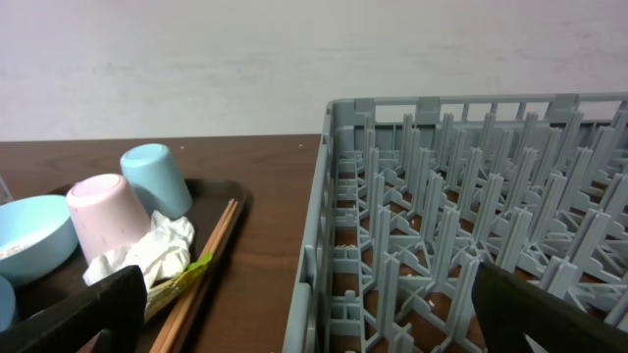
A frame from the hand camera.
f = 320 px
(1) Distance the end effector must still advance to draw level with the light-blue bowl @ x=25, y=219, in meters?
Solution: The along-axis distance from the fingertips to the light-blue bowl @ x=25, y=219 works out to 0.247 meters.
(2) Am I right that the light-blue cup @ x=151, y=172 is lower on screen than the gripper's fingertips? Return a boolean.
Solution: False.
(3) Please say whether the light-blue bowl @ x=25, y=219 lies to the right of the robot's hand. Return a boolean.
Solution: False
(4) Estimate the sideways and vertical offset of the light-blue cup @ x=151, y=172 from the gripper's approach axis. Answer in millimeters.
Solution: To line the gripper up with the light-blue cup @ x=151, y=172 in its own frame, it should move 188 millimeters left and 79 millimeters down.
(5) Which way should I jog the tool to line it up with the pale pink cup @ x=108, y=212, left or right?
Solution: The pale pink cup @ x=108, y=212 lies to the gripper's left.
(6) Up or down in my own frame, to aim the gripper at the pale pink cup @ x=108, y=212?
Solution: To aim directly at the pale pink cup @ x=108, y=212, the end effector must shift, in its own frame, down.
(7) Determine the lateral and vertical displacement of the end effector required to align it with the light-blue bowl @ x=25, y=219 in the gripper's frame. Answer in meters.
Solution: To line the gripper up with the light-blue bowl @ x=25, y=219 in its own frame, it should move 0.344 meters left and 0.133 meters down.
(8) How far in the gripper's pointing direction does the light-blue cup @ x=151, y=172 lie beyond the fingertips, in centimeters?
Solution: Measured along the approach axis, the fingertips are short of the light-blue cup @ x=151, y=172 by 26.4 centimeters.
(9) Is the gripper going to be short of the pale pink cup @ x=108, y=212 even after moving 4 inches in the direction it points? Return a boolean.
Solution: True
